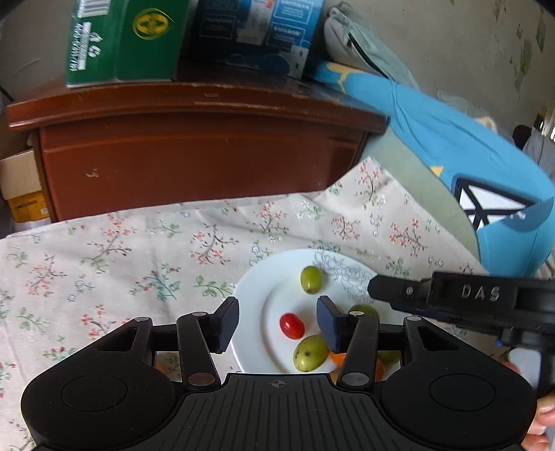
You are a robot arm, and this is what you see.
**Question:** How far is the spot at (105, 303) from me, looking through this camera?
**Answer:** roughly 203 millimetres

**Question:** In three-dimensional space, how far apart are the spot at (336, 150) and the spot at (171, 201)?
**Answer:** roughly 245 millimetres

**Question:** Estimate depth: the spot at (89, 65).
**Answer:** roughly 159 millimetres

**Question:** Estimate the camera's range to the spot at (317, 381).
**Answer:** roughly 57 millimetres

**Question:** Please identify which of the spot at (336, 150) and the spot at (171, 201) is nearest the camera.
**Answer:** the spot at (171, 201)

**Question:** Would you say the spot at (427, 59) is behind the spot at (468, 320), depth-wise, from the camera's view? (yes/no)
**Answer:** yes

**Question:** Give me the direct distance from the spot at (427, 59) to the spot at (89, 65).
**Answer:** roughly 1067 millimetres

